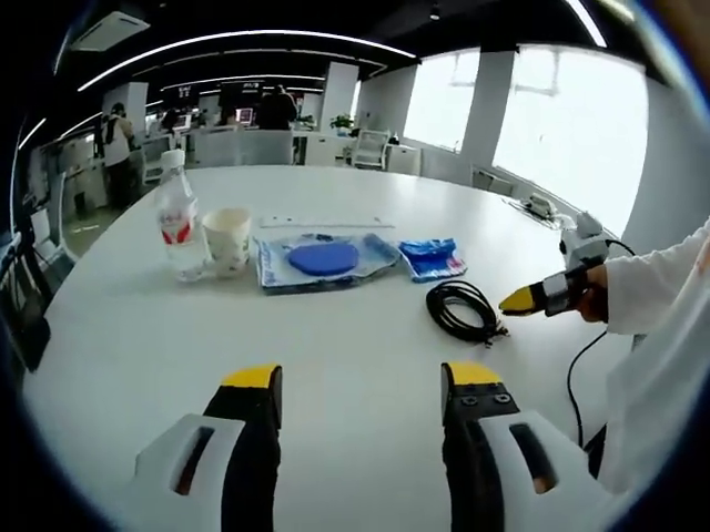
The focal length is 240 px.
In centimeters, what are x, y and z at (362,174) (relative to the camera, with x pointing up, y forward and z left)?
(36.5, 91.4, -0.3)

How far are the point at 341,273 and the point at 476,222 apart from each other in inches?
21.43

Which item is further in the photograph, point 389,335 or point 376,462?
point 389,335

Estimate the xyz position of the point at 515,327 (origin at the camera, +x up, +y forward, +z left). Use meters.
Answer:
(-0.099, 0.297, -0.238)

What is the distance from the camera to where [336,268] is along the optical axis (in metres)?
0.330

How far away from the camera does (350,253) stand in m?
0.371

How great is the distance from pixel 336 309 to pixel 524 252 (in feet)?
1.911

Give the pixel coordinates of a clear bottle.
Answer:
(178, 222)

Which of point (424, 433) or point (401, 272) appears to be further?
point (401, 272)

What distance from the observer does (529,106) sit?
64.19 inches

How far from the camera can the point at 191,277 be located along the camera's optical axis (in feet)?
0.856

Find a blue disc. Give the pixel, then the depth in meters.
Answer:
(322, 259), 0.342 meters

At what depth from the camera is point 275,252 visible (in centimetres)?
34.0

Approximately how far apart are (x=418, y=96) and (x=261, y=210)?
4359mm

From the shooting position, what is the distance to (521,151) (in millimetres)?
1915

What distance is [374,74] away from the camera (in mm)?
4666

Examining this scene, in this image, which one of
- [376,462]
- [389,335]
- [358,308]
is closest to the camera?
[376,462]

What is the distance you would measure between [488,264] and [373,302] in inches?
11.89

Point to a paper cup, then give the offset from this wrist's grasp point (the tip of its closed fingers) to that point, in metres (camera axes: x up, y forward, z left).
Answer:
(226, 238), offset (0.080, 0.123, 0.158)

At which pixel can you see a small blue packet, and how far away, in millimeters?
(432, 257), 396 millimeters

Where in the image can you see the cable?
[465, 309]

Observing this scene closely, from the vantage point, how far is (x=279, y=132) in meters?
0.923
